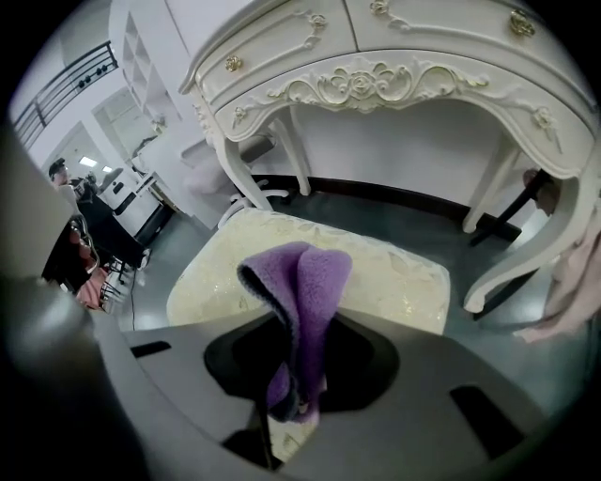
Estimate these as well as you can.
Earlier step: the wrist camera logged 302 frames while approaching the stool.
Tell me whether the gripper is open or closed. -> The gripper is closed on a piece of fabric.
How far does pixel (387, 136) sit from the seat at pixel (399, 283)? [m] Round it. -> 0.63 m
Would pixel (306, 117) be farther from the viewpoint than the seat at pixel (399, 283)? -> Yep
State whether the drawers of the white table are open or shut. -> They are shut.
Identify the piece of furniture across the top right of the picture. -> It is an ornate white table with carved trim and drawers.
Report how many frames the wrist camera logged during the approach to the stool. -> The wrist camera logged 302 frames during the approach.
